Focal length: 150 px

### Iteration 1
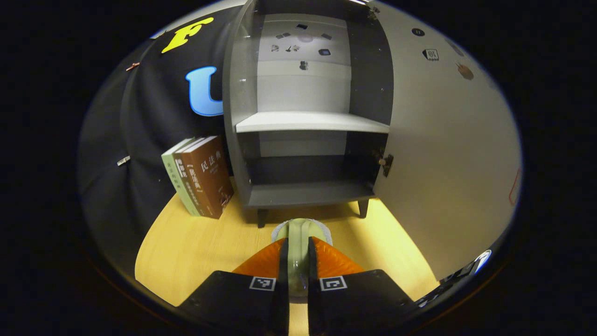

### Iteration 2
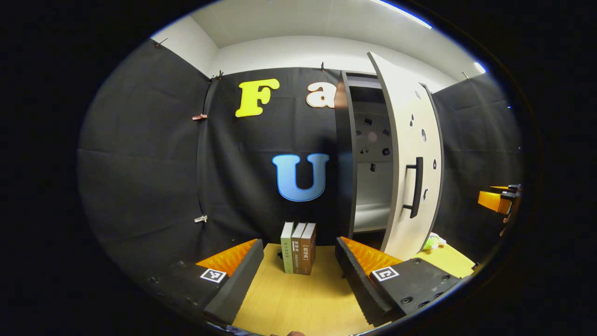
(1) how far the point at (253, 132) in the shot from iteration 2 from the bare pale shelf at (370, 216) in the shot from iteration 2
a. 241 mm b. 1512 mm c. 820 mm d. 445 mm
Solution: c.
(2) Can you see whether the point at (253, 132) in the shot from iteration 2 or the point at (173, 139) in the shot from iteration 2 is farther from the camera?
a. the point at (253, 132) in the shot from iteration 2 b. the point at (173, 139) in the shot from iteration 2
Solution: a.

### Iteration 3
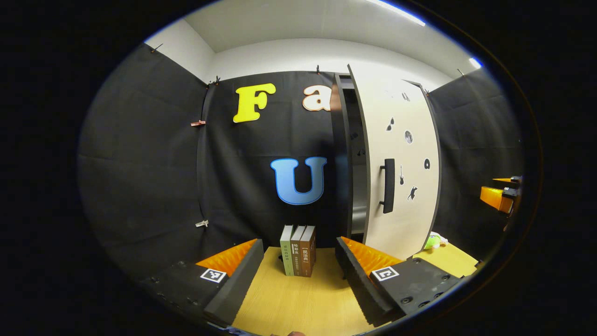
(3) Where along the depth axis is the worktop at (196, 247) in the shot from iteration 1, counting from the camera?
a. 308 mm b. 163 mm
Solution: a.
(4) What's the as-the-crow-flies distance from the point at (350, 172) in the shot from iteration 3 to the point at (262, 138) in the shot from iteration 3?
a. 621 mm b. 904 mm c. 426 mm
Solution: a.
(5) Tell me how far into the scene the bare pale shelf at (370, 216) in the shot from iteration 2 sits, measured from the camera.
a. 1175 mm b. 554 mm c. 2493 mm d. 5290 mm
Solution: b.
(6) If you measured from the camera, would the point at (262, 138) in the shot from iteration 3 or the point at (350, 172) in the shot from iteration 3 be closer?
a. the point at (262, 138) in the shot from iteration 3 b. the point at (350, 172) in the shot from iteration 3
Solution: b.
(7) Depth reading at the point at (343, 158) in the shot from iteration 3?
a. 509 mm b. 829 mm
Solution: a.
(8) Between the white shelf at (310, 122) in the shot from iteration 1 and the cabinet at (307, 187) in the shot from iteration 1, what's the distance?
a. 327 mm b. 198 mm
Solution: b.
